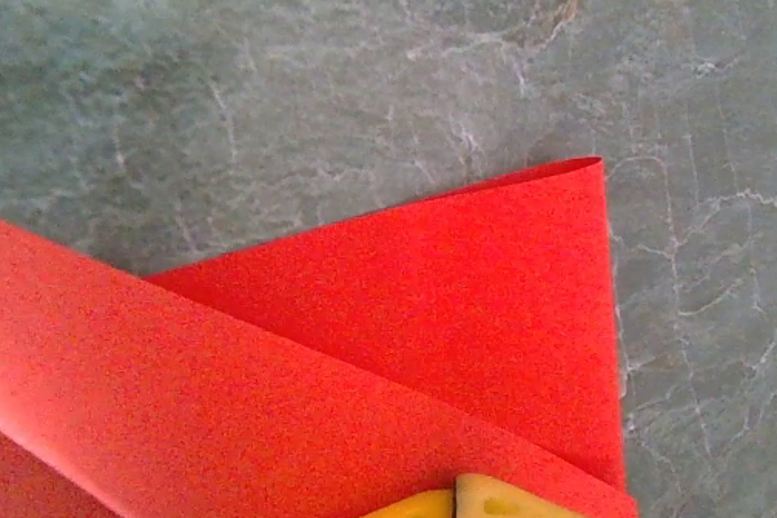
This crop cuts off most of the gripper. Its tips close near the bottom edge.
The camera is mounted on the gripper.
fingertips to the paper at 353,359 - 1.3 in
